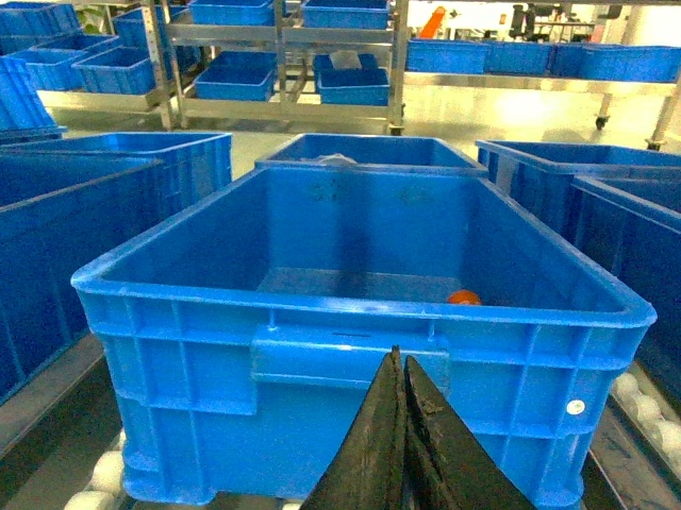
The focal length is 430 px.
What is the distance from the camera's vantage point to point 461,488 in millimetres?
63

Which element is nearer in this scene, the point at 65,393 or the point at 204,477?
the point at 204,477

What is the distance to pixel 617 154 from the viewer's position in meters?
0.982

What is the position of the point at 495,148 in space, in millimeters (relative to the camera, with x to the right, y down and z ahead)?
(307, -245, 891)

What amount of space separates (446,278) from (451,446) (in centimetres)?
58.4

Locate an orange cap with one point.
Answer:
[463,298]

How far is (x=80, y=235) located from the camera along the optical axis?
46.3 cm

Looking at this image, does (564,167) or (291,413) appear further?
(564,167)

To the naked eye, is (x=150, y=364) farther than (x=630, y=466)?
No

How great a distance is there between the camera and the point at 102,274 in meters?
0.246

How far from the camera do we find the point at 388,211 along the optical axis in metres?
0.619

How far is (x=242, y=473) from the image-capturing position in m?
0.277

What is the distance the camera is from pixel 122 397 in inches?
10.29

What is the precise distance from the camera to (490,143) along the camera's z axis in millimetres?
951

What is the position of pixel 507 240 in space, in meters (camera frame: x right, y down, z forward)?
(0.164, -0.025, 0.442)

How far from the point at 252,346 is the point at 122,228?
425 mm

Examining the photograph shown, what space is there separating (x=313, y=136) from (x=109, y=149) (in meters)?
0.493

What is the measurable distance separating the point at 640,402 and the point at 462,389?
0.283 metres
